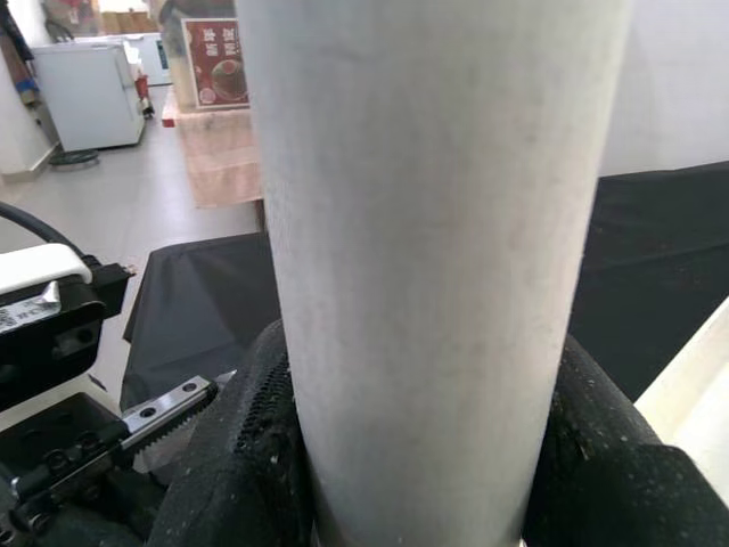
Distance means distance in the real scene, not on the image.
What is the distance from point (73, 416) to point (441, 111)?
18.8cm

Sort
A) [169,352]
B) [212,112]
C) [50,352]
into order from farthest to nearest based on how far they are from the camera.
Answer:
[212,112], [169,352], [50,352]

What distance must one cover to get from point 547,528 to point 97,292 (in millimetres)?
169

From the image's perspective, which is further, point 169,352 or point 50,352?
point 169,352

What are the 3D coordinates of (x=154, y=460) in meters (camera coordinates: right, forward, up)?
(-0.084, 0.185, -0.076)

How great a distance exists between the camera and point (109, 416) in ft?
0.58

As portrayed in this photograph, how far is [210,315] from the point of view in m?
0.53

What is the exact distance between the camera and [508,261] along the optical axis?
0.06 m

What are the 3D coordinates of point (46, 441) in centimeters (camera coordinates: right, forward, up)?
(-11.3, 16.4, -6.1)

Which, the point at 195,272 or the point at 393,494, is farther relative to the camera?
the point at 195,272

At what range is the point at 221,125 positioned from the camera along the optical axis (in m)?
0.95

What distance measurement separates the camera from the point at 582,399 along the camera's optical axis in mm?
62

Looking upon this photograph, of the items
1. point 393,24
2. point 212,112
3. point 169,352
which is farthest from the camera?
point 212,112

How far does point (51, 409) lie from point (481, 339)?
18.4 centimetres

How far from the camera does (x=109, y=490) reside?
16.7 centimetres

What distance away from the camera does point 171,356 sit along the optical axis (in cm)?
47.6

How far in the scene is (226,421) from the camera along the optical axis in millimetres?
62

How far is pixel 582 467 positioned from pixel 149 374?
0.47 metres

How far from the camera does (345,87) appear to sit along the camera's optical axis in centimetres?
4.7

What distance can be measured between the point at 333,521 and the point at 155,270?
62.4 cm

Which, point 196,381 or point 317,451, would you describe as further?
point 196,381

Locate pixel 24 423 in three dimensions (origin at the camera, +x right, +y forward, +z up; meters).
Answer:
(-0.123, 0.169, -0.055)
